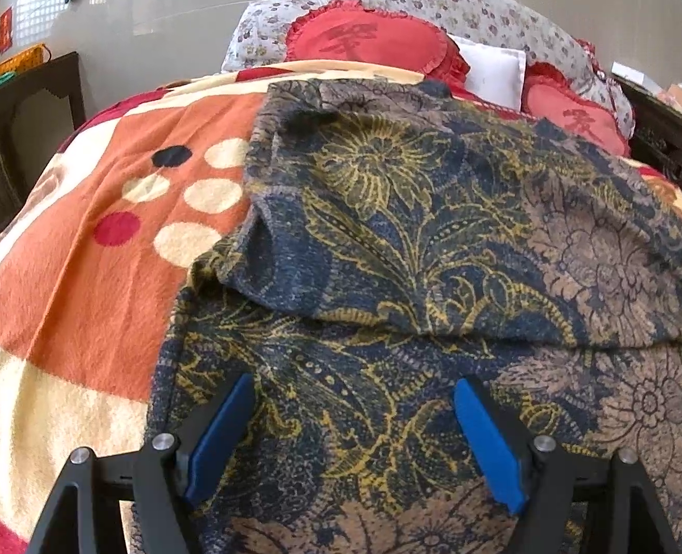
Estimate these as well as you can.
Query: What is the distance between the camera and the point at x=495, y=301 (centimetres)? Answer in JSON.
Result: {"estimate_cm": 14.1}
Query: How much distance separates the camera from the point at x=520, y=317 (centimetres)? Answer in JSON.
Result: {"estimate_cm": 13.5}
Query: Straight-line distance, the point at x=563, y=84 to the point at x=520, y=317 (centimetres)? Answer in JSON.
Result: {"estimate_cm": 101.6}
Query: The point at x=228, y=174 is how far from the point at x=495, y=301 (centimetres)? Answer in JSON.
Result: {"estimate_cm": 17.6}
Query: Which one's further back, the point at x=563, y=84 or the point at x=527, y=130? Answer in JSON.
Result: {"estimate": "point at x=563, y=84"}
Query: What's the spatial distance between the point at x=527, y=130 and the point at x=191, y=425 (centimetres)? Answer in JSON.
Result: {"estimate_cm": 32.9}
